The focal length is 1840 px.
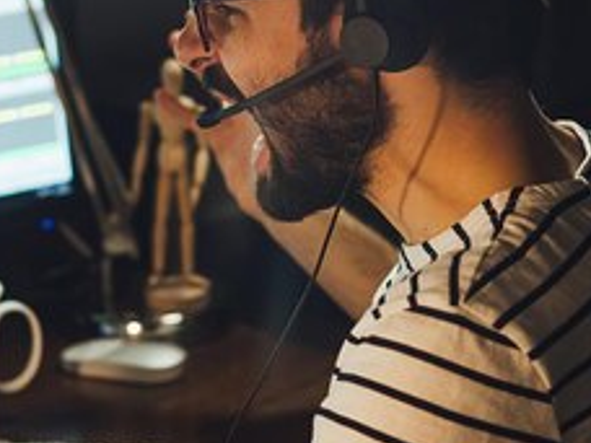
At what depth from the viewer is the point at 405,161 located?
4.21 ft

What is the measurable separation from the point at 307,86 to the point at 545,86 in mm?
888

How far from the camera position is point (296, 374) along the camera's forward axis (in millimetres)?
1783

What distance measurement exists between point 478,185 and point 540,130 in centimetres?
7

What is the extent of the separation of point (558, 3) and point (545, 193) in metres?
1.01

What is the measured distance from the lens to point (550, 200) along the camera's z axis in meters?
1.20

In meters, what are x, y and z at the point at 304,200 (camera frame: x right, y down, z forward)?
(0.01, -0.02, 1.39)

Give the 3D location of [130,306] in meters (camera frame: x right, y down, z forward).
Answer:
(-0.17, 0.09, 1.90)

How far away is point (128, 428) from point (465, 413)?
2.08ft

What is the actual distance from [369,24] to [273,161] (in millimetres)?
236

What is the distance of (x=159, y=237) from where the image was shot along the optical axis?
1.92 metres

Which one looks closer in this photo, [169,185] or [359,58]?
[359,58]

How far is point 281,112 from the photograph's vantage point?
134 cm

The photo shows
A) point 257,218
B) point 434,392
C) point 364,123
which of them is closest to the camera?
point 434,392

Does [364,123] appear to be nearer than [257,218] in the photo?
Yes

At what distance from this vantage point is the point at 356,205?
72.2 inches

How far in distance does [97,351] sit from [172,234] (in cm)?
19

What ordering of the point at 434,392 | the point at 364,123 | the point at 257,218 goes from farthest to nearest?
the point at 257,218
the point at 364,123
the point at 434,392

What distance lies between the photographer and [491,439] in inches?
42.8

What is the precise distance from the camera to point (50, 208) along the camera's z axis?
193cm

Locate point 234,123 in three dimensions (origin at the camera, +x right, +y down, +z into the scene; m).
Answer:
(-0.06, -0.09, 1.71)

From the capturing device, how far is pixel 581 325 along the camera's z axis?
45.0 inches

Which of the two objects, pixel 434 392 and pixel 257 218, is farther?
pixel 257 218
